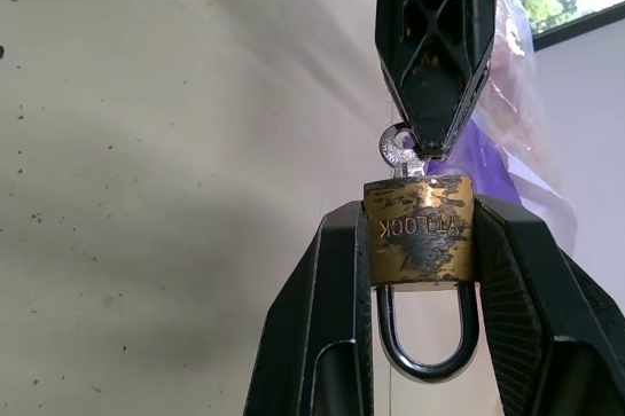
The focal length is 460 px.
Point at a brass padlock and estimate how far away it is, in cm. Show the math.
Location: (419, 216)
Endpoints: (417, 176), (421, 281)
Size in the image = √((421 − 417)² + (281 − 176)²) = 105 px
Real size ≈ 2.2 cm
Depth = focal length × real size / size in the image = 460 × 2.2 / 105 = 9.6 cm
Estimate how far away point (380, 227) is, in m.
0.094
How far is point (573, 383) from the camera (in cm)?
6.1
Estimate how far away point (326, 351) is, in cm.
6.1
